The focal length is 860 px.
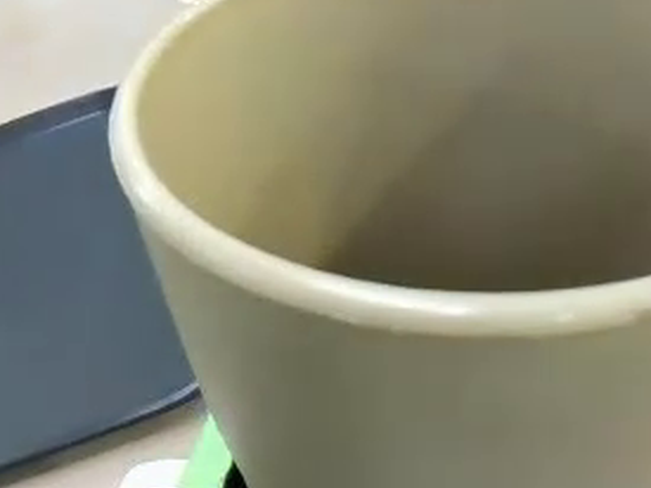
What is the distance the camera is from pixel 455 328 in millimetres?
61

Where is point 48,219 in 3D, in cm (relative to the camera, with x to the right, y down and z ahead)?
(-17.8, -1.3, 53.3)

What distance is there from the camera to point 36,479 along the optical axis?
370 mm

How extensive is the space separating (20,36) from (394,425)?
84.3cm

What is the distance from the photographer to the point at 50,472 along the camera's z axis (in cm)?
37.2

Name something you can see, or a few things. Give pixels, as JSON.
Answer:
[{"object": "cup", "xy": [503, 285]}]

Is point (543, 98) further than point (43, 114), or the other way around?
point (43, 114)

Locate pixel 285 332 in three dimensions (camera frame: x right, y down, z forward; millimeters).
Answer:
(-3, 7, 68)

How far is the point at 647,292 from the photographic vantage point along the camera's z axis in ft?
0.195

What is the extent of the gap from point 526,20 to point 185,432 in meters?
0.300

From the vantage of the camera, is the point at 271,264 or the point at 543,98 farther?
the point at 543,98

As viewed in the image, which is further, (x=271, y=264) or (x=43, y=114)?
(x=43, y=114)

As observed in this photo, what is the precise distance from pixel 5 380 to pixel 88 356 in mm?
47

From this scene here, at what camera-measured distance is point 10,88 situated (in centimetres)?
71.8

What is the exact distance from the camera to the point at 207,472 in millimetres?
115

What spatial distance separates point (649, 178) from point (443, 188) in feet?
0.107

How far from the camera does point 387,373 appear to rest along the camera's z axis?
0.216 ft

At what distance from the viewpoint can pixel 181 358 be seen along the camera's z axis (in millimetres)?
410
